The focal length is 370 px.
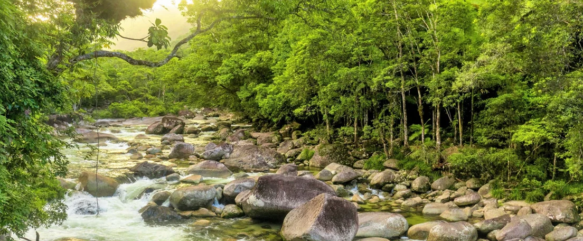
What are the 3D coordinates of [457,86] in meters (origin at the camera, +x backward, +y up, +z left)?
(-12.25, 1.10, -5.42)

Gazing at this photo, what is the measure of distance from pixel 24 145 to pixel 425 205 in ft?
36.3

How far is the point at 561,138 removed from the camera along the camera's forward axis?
36.7 feet

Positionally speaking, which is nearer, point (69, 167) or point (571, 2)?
point (571, 2)

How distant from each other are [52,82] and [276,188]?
6901 mm

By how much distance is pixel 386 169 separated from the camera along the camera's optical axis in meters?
16.4

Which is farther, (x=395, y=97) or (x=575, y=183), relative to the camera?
(x=395, y=97)

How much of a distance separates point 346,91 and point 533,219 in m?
10.5

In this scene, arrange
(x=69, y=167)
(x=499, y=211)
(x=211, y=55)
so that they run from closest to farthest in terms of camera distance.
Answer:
(x=499, y=211) < (x=69, y=167) < (x=211, y=55)

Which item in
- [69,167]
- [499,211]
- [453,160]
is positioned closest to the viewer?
[499,211]

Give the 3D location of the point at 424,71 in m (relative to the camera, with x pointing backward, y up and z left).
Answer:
(-15.58, 2.06, -5.54)

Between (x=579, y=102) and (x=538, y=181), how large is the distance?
12.8 ft

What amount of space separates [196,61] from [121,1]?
2247 centimetres

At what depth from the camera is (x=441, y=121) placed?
1992 cm

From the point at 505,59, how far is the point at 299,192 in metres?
6.97

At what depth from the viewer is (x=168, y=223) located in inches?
426

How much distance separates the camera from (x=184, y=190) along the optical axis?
474 inches

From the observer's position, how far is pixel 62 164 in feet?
22.0

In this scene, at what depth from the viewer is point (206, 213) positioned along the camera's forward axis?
1154cm

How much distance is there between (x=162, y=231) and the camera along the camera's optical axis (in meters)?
10.2

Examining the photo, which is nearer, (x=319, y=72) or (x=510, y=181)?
(x=510, y=181)

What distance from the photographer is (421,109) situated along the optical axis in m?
16.3

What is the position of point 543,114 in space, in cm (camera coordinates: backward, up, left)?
(-1219, 18, -821)
